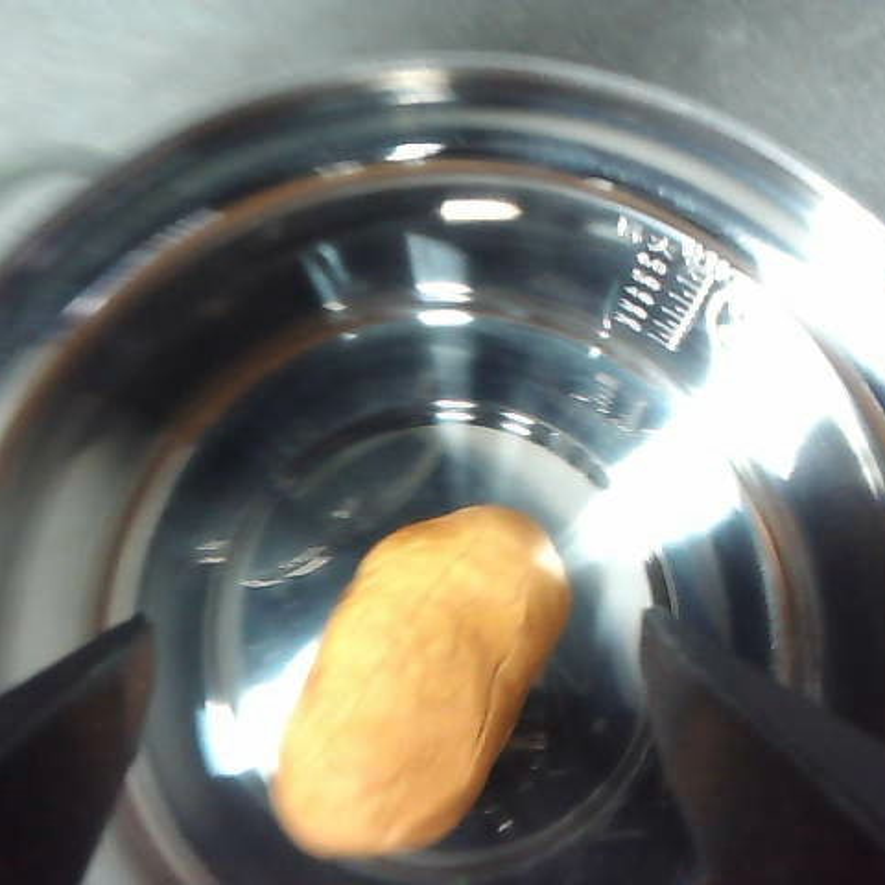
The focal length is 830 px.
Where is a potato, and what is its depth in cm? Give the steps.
Position in the image: (448, 618)
Endpoints: (322, 636), (510, 731)
Apparent size = √((510 − 322)² + (731 − 636)²) = 211 px
Physical size ≈ 4.6 cm
Distance = focal length × physical size ÷ apparent size = 830 × 4.6 ÷ 211 = 18.1 cm
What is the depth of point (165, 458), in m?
0.248
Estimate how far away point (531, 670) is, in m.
0.190
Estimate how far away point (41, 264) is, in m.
0.190
